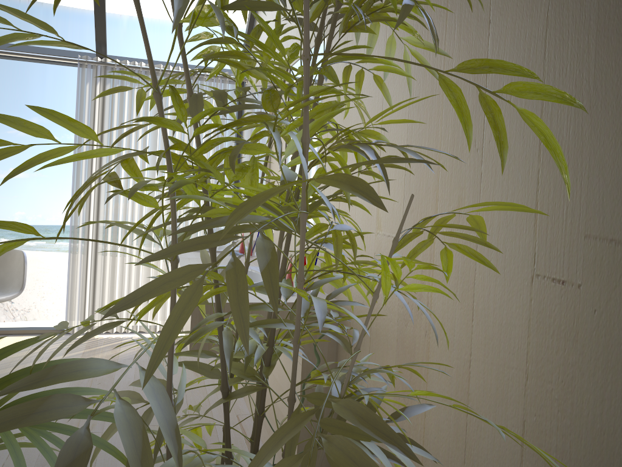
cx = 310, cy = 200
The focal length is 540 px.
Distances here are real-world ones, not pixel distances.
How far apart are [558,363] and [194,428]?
0.62 metres

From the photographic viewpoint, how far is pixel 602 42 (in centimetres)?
85

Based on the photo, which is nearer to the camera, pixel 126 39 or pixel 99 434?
pixel 99 434

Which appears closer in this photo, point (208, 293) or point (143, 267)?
point (208, 293)

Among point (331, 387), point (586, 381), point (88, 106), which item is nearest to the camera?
point (331, 387)

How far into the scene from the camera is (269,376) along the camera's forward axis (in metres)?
2.41

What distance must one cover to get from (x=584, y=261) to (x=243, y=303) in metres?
0.65

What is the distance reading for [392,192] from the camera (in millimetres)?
1577

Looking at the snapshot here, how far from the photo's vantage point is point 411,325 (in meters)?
1.42

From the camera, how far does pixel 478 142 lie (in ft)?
3.83

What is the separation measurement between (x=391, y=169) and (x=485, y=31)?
1.74 feet

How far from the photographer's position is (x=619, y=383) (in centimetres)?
79

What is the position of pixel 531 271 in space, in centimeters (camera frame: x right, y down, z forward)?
(40, 13, 99)

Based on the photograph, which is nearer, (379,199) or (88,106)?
(379,199)

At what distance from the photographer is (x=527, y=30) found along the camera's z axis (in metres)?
1.03

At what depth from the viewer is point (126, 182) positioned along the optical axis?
13.5ft

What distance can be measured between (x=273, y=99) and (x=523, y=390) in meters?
0.78

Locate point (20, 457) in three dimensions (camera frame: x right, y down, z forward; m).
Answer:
(-0.32, 0.28, 0.60)

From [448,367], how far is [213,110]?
93 centimetres

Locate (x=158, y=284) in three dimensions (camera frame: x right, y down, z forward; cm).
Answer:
(-13, 7, 45)

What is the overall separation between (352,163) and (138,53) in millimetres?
13368

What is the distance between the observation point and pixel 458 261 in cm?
122

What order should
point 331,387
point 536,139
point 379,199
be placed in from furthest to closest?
point 536,139, point 331,387, point 379,199
